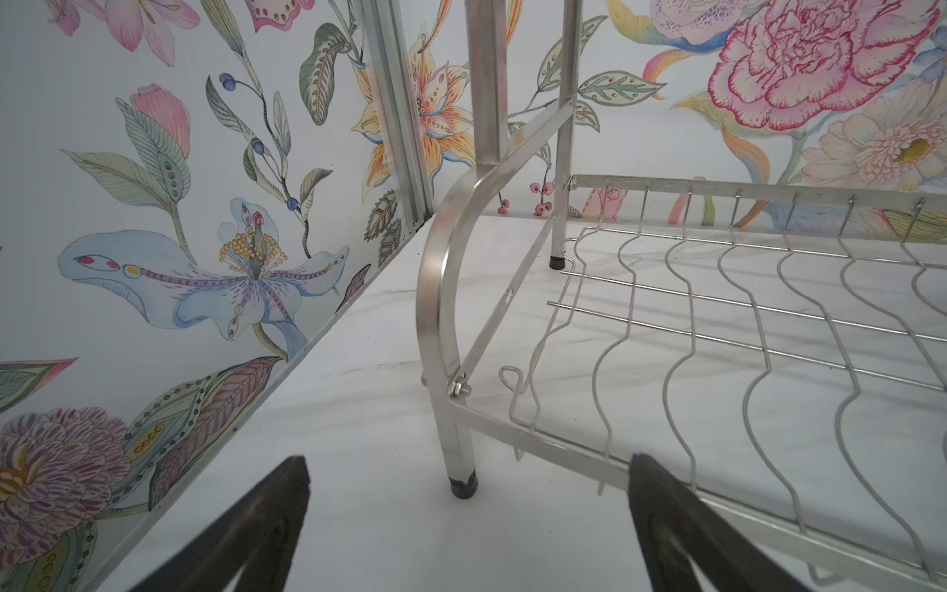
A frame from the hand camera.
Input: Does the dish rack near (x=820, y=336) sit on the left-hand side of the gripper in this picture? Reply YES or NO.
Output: NO.
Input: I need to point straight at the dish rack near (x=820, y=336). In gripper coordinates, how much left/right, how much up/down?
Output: Right 267 millimetres, then down 54 millimetres.
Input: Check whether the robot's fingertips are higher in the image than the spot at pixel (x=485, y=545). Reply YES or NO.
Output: YES.
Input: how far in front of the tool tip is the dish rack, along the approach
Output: About 143 millimetres.
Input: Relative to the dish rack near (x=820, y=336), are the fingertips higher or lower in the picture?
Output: Lower.
